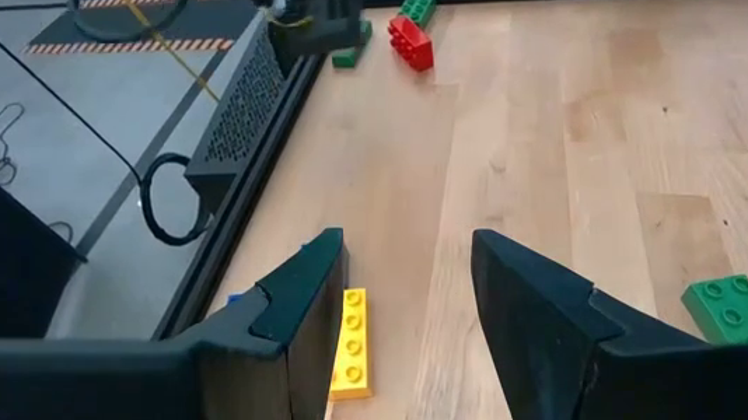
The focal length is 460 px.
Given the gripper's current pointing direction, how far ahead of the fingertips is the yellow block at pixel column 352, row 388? Roughly 10.9 centimeters.
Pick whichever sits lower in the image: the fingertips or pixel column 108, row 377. Pixel column 108, row 377.
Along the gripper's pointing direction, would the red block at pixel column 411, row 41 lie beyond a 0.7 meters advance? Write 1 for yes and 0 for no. 0
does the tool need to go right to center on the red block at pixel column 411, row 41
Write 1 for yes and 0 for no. 1
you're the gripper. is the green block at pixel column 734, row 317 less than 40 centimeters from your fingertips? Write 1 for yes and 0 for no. 1
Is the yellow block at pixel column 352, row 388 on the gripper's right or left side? Left.
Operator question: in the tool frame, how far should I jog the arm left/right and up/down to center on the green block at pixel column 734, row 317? 19.3 centimeters to the right, 10.3 centimeters down.
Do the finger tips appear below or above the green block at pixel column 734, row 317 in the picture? Above.
